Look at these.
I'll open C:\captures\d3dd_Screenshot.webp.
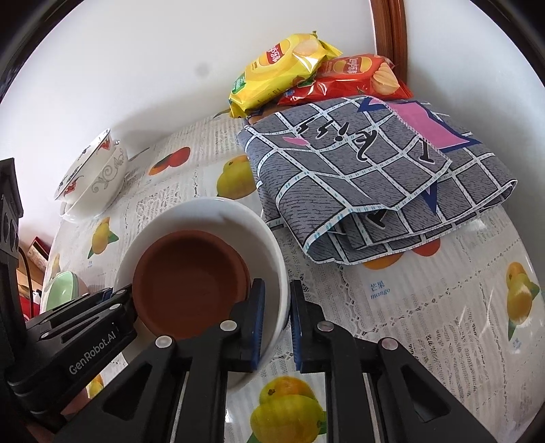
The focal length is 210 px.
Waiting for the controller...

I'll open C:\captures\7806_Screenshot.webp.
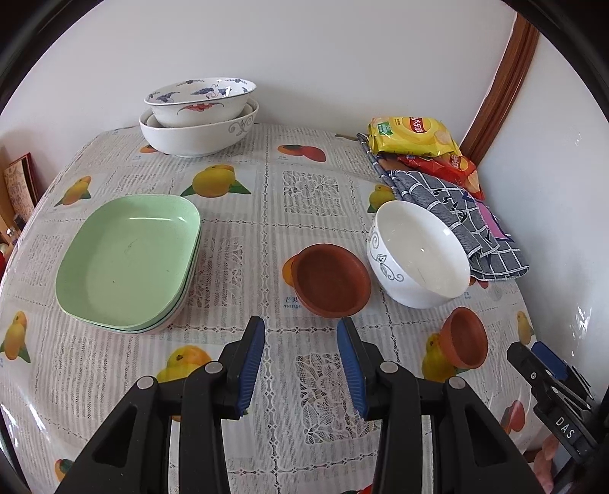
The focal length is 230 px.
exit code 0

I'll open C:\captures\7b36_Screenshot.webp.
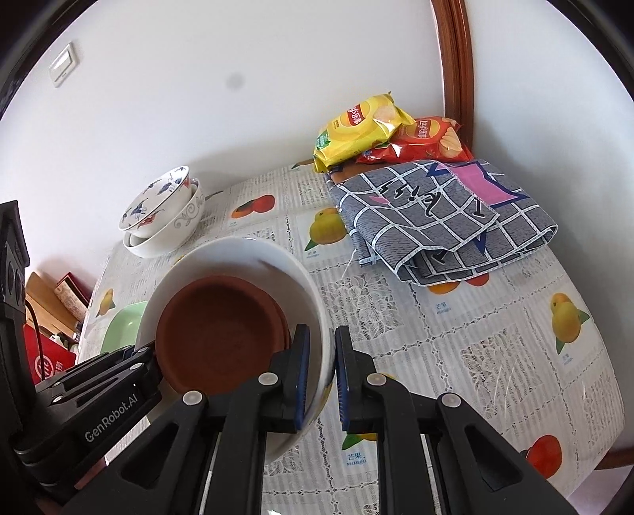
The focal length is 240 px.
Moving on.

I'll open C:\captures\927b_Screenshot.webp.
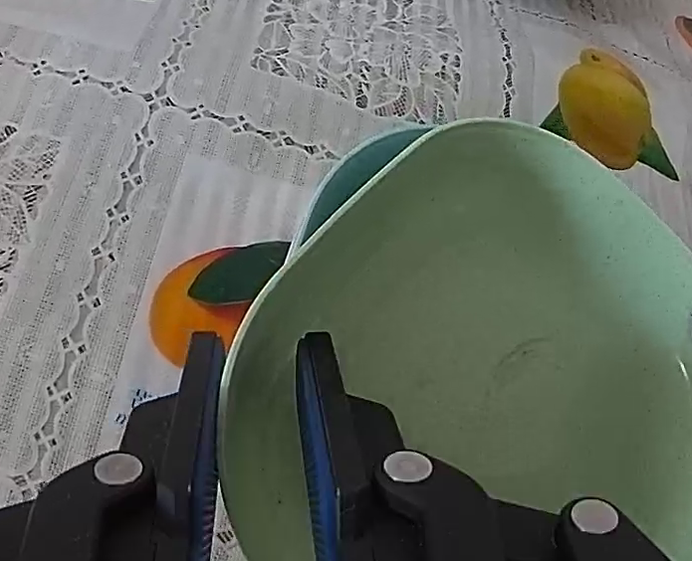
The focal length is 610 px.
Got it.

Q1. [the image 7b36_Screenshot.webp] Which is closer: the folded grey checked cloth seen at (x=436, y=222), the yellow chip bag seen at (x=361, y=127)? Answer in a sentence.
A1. Between the yellow chip bag seen at (x=361, y=127) and the folded grey checked cloth seen at (x=436, y=222), the nearer to the camera turns out to be the folded grey checked cloth.

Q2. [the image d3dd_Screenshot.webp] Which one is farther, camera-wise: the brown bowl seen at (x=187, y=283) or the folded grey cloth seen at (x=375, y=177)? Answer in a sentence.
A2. For the brown bowl seen at (x=187, y=283) versus the folded grey cloth seen at (x=375, y=177), the deeper object is the folded grey cloth.

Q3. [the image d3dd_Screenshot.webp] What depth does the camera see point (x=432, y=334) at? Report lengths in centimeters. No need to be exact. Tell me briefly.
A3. The range from the camera to point (x=432, y=334) is 11 cm.

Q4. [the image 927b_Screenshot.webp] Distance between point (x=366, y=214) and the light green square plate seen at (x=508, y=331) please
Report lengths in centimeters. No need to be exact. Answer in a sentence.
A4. Measured point to point, point (x=366, y=214) and the light green square plate seen at (x=508, y=331) are 6 cm apart.

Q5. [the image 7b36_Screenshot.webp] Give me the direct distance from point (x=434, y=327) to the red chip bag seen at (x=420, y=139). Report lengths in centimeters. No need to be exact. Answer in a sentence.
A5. In the real scene, point (x=434, y=327) and the red chip bag seen at (x=420, y=139) are separated by 30 cm, point to point.

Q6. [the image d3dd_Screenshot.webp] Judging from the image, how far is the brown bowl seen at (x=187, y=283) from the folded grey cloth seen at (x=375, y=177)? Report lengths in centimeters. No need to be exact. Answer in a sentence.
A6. The distance from the brown bowl seen at (x=187, y=283) to the folded grey cloth seen at (x=375, y=177) is 16 cm.

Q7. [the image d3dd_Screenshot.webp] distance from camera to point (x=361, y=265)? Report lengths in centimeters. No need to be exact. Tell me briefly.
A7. Point (x=361, y=265) appears at a camera distance of 15 cm.

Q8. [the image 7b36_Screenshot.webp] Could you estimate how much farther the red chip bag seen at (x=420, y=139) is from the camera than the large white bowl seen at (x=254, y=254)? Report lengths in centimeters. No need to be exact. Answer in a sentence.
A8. With the large white bowl seen at (x=254, y=254) set to zero depth, the red chip bag seen at (x=420, y=139) sits at 20 cm.

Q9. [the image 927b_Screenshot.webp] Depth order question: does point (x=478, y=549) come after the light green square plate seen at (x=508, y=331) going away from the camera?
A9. no

